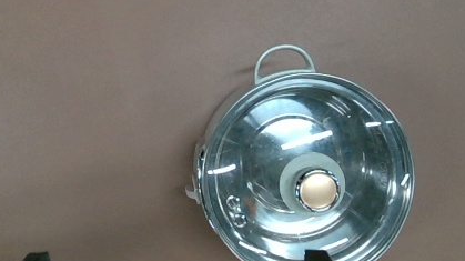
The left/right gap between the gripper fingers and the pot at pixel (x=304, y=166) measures 11.6cm to the right.
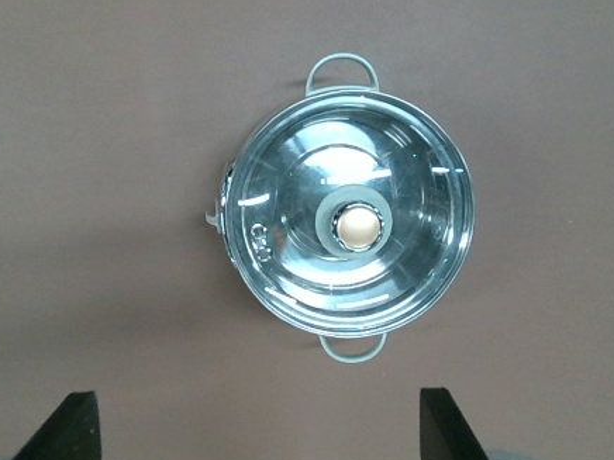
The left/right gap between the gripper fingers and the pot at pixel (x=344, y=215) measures 5.5cm to the right.
